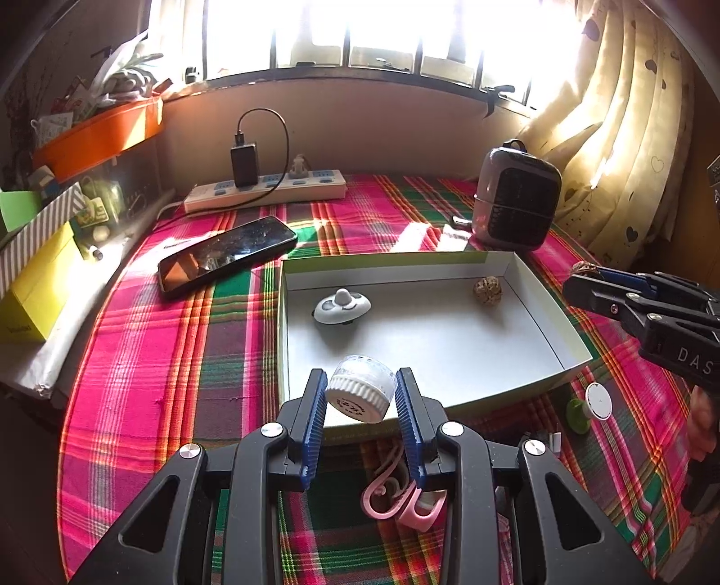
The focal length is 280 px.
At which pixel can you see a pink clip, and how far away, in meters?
(401,500), 0.119 meters

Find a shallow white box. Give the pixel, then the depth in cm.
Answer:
(531, 383), 14.9 cm

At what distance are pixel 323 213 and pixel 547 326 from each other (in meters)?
0.30

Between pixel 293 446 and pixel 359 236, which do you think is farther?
pixel 359 236

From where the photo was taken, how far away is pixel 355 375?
106 mm

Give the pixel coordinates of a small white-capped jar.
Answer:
[362, 389]

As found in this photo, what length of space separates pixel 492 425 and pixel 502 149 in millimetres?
300

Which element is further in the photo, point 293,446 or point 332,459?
point 332,459

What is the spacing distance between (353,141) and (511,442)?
53.4 cm

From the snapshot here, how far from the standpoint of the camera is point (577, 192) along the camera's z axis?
47.3 cm

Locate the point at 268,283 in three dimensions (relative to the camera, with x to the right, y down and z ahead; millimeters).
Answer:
(-86, -21, 253)

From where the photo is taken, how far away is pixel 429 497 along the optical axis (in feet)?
0.39

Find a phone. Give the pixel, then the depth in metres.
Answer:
(227,254), 0.266 metres

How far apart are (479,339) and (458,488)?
185 mm

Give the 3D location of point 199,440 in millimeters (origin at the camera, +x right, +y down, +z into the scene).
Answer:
(-106, 89, 144)

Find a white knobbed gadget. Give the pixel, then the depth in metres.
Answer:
[342, 306], 0.207 metres

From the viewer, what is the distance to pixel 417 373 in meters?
0.20

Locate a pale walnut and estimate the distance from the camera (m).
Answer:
(487, 290), 0.234 m

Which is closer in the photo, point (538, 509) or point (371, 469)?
point (538, 509)

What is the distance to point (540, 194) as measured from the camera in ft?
0.89

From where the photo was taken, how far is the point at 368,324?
0.22m

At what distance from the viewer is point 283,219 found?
0.35m

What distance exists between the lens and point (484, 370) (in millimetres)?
198
